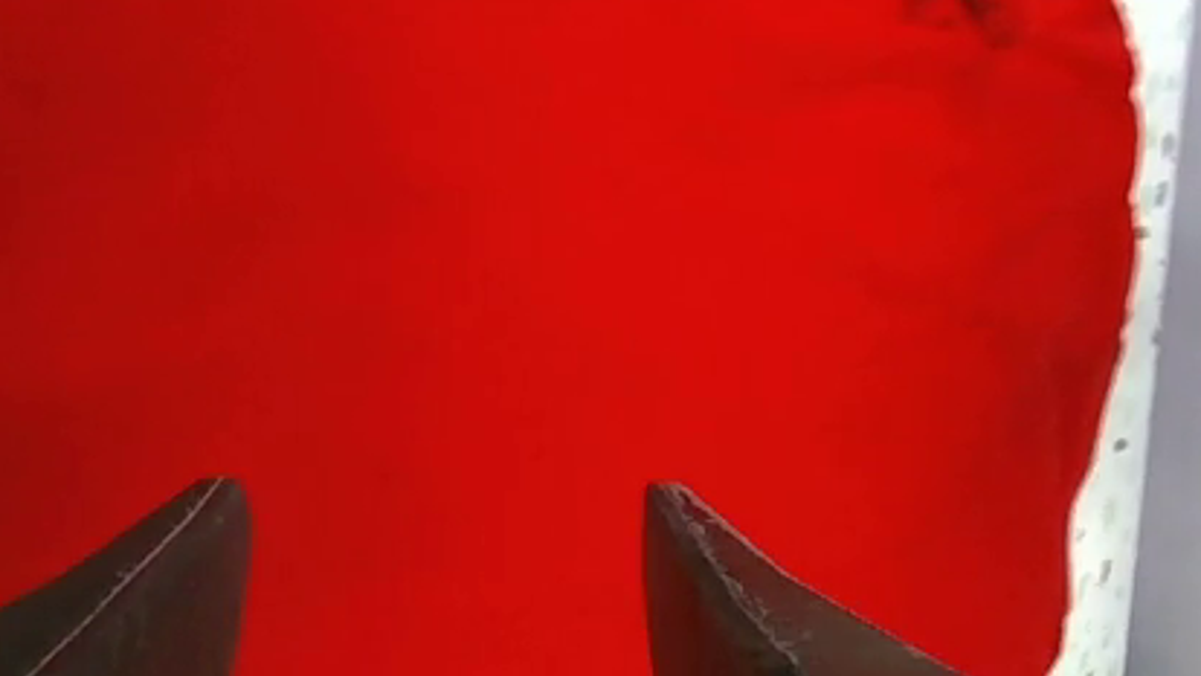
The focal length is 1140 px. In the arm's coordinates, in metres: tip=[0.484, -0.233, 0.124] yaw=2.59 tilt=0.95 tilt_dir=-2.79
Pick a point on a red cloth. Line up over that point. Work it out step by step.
Red cloth: at (146, 50)
Where the gripper would land: (110, 374)
Gap right in the picture ≈ 0.009 m
Gap up in the picture ≈ 0.064 m
Picture right, in the arm's axes = (cos(yaw), sin(yaw)) = (cos(2.59), sin(2.59)) = (-0.852, 0.524)
Picture up, in the arm's axes = (-sin(yaw), cos(yaw)) = (-0.524, -0.852)
Move = gap right × picture right + gap up × picture up = 0.009 × (-0.852, 0.524) + 0.064 × (-0.524, -0.852) = (-0.041, -0.050) m
Goal = tip + move = (0.484, -0.233) + (-0.041, -0.050) = (0.443, -0.283) m
Distance to move = √((-0.041)² + (-0.050)²) = 0.065 m
Lined up before moving (within 0.02 m)? 0.065 ≥ 0.02, so no
